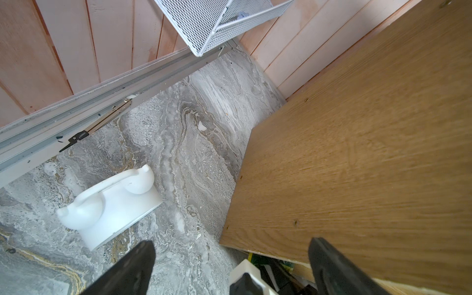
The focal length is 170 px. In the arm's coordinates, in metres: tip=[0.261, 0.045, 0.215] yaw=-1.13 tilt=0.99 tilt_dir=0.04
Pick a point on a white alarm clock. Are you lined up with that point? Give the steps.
White alarm clock: pixel (110, 204)
Where the gripper would land if lowered straight down: (165, 234)
Offset right in the picture ≈ -0.072 m
Offset up in the picture ≈ 0.027 m
Picture right, in the arm's axes = (cos(yaw), sin(yaw)) = (cos(-1.13), sin(-1.13)) = (0.427, -0.904)
Picture up, in the arm's axes = (-sin(yaw), cos(yaw)) = (0.904, 0.427)
Move = offset right × picture right + offset up × picture up = -0.072 × (0.427, -0.904) + 0.027 × (0.904, 0.427) = (-0.006, 0.077) m
Target = tip + move = (0.261, 0.045) + (-0.006, 0.077) = (0.255, 0.122) m
Distance to move = √((-0.006)² + 0.077²) = 0.077 m
Lined up (within 0.02 m)? 0.077 ≥ 0.02, so no
